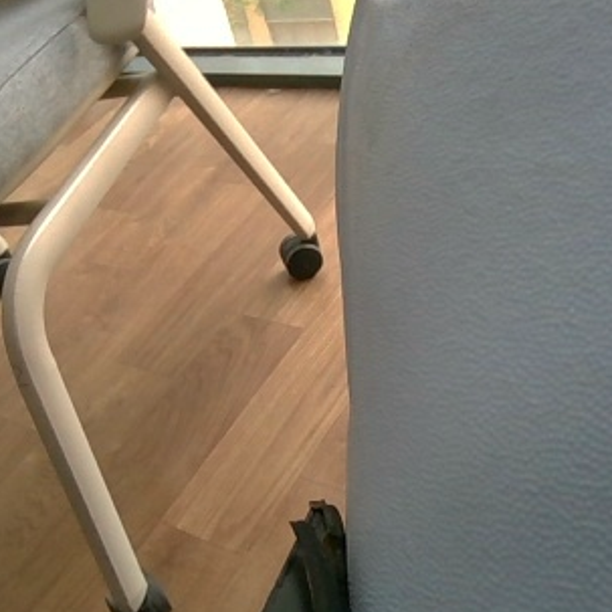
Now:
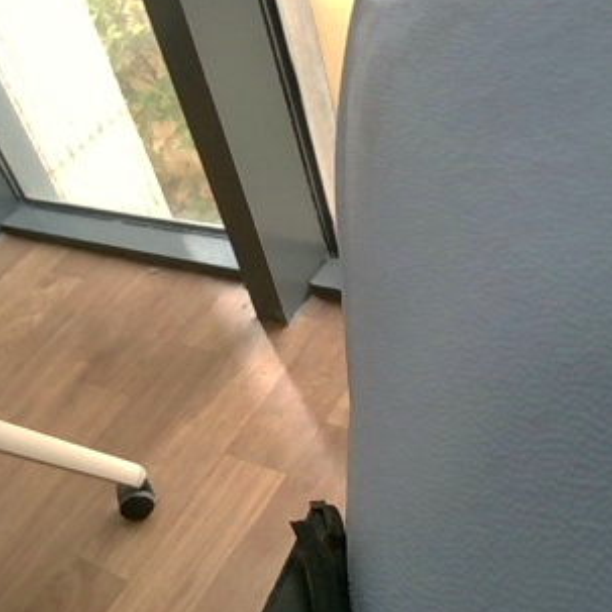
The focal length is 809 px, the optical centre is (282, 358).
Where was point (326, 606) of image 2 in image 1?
on the gripper
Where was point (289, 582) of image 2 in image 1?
on the gripper
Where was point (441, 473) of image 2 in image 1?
on the gripper
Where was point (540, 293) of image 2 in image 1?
moved
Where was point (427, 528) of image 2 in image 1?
on the gripper
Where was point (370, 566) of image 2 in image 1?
on the gripper
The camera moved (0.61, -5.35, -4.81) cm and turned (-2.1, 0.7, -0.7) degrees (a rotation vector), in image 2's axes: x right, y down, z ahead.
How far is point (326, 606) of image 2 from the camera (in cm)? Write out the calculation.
In image 1: it moves with the camera, so can't triangulate
Depth ~ 6.6 cm
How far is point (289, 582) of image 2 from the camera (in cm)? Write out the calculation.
In image 1: it moves with the camera, so can't triangulate
Depth ~ 6.8 cm
